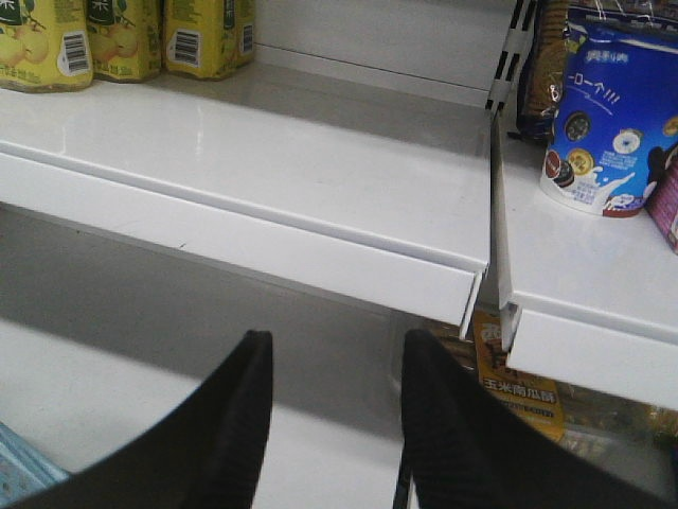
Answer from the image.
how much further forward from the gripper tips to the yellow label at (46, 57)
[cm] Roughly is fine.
Estimated 30 cm.
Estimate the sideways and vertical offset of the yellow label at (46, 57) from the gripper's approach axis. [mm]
The gripper should go 203 mm left and 56 mm up.
